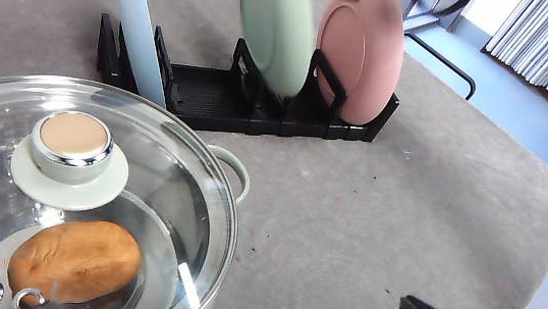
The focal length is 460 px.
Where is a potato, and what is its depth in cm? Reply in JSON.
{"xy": [77, 261], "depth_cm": 33.5}
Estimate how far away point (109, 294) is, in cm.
39.1
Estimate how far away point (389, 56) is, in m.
0.57
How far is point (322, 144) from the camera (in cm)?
68.6
